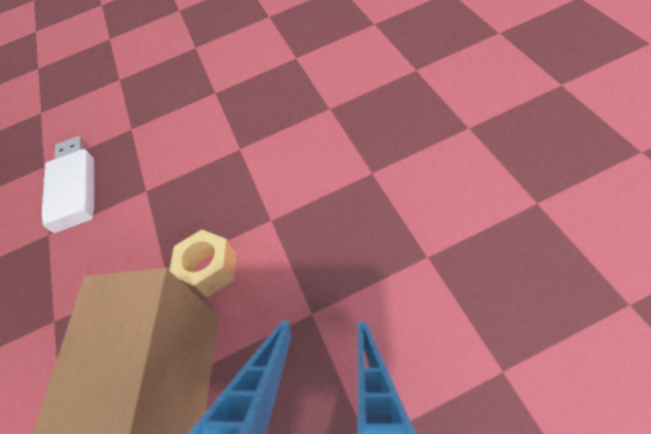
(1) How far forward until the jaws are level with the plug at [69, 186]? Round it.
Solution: 6 centimetres
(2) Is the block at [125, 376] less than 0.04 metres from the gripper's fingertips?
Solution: no
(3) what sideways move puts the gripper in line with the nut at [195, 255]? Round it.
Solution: 5 centimetres left
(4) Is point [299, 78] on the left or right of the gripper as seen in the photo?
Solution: left
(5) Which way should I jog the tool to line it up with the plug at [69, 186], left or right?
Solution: left
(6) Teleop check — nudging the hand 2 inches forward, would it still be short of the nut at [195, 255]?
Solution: no
